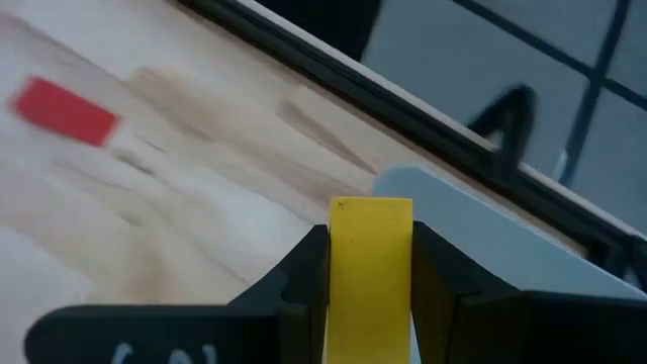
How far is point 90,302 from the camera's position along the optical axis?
0.217 metres

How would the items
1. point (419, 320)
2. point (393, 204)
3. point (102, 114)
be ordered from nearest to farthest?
point (419, 320) → point (393, 204) → point (102, 114)

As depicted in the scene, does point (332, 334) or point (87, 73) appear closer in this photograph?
point (332, 334)

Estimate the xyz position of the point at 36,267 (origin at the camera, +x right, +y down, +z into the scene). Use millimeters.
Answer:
(-196, 56, 219)

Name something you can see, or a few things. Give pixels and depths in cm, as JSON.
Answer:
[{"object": "small yellow block", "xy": [369, 257], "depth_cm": 9.6}]

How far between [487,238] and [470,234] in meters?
0.011

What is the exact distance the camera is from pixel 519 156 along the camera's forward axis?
26.0cm

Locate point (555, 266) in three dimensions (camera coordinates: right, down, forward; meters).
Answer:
(0.145, 0.052, 0.207)

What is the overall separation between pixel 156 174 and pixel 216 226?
0.063 meters

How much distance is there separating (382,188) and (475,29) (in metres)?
1.559

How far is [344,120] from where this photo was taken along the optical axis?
0.950 feet

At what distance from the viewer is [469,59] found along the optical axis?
137.5 centimetres

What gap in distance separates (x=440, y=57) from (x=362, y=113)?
4.052 feet

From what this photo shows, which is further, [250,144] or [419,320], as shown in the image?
[250,144]

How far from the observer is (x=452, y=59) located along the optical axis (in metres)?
1.360

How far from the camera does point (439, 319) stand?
66 mm

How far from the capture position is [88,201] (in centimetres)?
23.7

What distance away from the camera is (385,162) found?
0.283 meters
